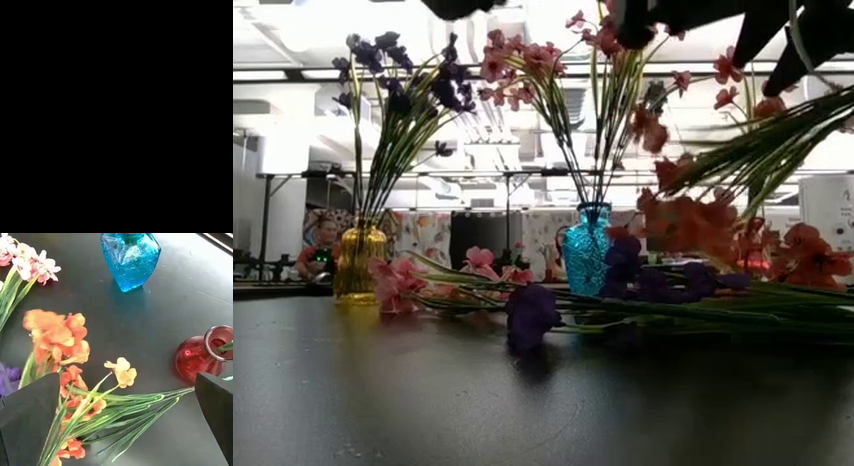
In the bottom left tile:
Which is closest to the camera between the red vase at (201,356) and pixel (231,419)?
pixel (231,419)
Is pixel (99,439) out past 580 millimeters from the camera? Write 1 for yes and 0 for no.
0
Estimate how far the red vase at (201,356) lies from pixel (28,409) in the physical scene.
253 millimeters
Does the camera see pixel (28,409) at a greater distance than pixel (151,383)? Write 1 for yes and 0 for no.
0
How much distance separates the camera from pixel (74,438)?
284 millimeters
